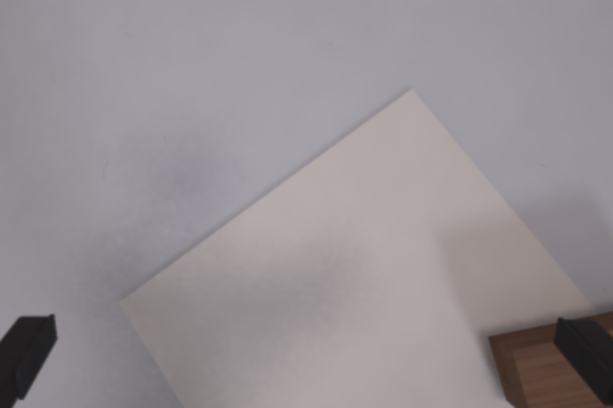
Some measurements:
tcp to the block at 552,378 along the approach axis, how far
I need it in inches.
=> About 4.8 in.
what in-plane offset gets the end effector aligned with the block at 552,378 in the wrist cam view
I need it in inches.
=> Right: 5.3 in; down: 4.5 in.
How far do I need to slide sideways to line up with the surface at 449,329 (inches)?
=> Right: 4.0 in.
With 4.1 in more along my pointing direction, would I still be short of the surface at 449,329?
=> Yep.
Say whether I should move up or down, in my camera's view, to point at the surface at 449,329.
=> Down.
